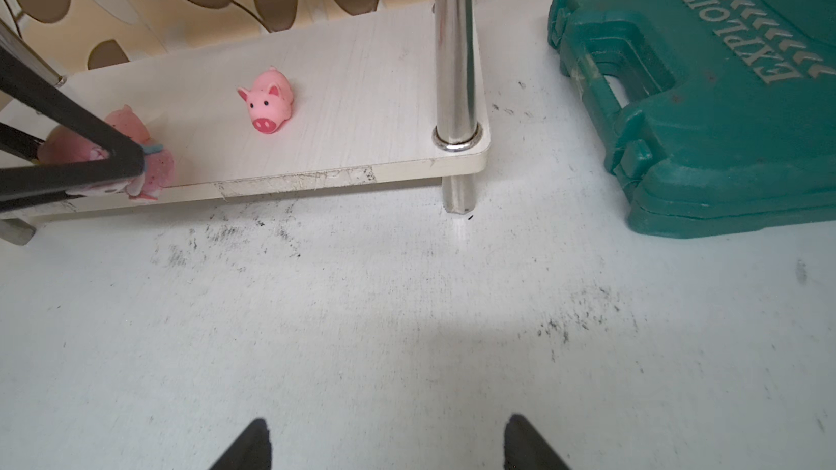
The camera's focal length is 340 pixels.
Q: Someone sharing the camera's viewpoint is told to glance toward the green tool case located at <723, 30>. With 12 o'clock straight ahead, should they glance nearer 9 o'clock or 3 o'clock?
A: 3 o'clock
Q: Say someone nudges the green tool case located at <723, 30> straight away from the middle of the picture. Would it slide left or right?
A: right
